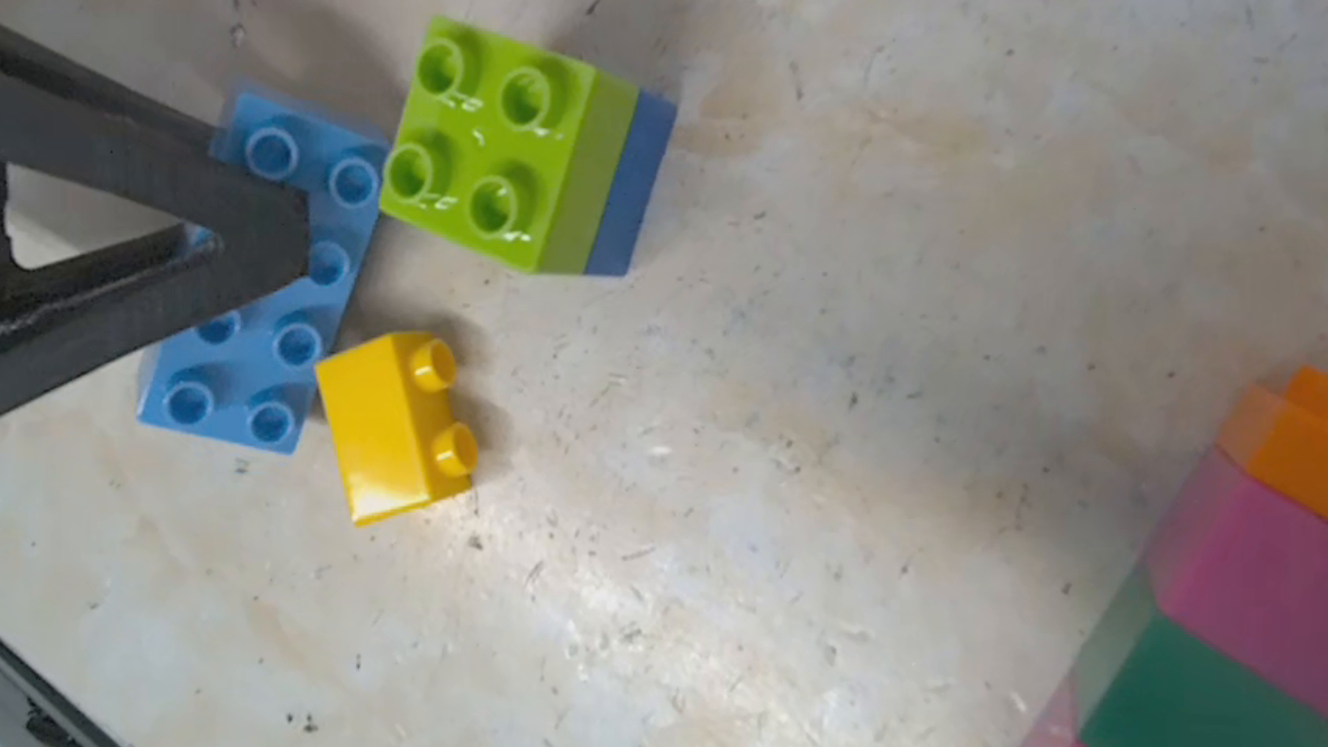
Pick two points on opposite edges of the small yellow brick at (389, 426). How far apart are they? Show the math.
Physical size ≈ 2.4 cm
Edge pixels: (335, 440), (453, 410)
Apparent size = √((453 - 335)² + (440 - 410)²) = 122 px
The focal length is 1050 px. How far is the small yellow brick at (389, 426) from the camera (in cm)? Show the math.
Distance = focal length × physical size / apparent size = 1050 × 2.4 / 122 = 20.7 cm
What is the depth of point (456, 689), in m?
0.210
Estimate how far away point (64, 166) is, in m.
0.164
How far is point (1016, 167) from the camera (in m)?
0.165
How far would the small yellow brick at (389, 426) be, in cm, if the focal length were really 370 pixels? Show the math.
Distance = focal length × physical size / apparent size = 370 × 2.4 / 122 = 7.3 cm
